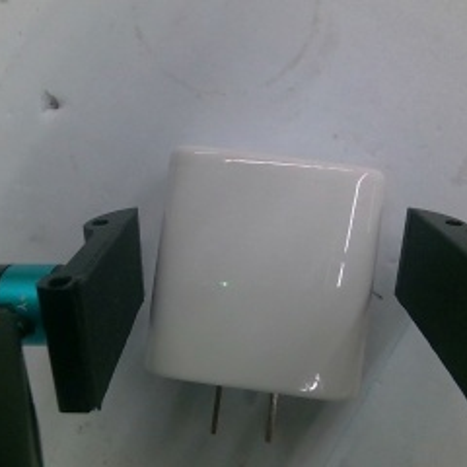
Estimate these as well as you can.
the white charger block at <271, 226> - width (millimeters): 46
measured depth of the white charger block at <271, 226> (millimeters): 90
